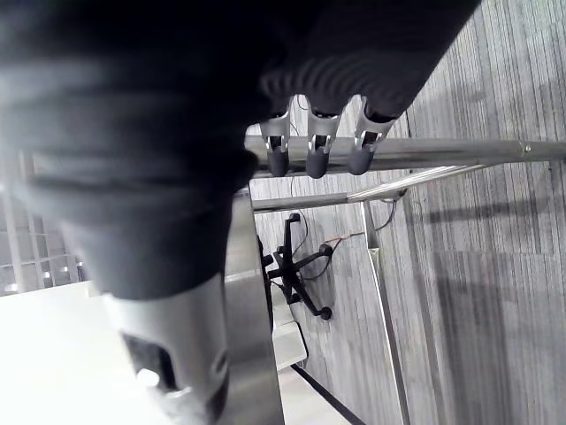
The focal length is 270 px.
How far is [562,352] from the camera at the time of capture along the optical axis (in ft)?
1.884

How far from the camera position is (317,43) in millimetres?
61

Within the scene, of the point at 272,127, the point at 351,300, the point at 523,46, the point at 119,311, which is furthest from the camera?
the point at 351,300

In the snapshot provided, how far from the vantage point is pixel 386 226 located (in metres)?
0.964

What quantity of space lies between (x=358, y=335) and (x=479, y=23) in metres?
1.129

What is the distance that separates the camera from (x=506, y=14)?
55.9 centimetres

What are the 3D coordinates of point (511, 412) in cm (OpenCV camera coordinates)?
(61.5, 49.3, 68.1)

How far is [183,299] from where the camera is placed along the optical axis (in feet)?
0.217

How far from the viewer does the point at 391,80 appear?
77 millimetres

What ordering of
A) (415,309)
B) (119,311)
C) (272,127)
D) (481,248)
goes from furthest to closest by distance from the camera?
(415,309) > (481,248) > (272,127) > (119,311)

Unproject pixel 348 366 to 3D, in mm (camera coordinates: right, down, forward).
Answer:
(348, 684, 1287)

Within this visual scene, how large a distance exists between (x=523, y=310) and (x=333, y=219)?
2.333 ft

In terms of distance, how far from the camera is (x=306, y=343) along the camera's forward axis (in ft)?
5.347

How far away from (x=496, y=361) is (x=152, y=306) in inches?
37.51

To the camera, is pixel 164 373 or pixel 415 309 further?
pixel 415 309

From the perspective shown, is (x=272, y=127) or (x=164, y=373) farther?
(x=272, y=127)

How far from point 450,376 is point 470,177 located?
61.0 centimetres

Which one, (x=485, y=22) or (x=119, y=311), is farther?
(x=485, y=22)

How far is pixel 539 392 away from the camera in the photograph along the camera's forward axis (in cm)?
62.1

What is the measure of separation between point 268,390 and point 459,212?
0.798 meters

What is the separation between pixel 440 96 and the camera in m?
0.712

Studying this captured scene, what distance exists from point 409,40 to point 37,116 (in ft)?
0.257

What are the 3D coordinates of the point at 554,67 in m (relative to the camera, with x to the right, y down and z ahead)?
(0.557, -0.313, 0.516)
